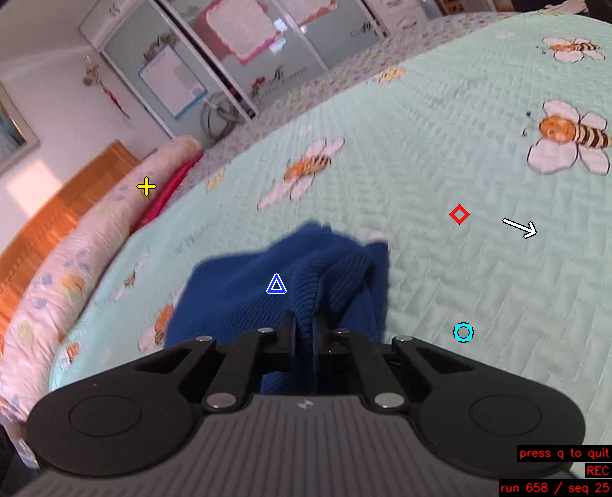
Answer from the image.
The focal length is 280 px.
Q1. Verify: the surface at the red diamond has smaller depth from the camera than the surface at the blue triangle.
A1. no

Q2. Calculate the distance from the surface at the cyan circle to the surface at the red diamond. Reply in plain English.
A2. 3.9 in or so.

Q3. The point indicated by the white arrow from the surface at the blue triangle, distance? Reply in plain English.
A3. Close to 6.7 in.

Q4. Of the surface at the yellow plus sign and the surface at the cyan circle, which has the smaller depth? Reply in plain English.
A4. It's the surface at the cyan circle.

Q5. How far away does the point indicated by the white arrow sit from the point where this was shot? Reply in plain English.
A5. I'd estimate 5.8 in.

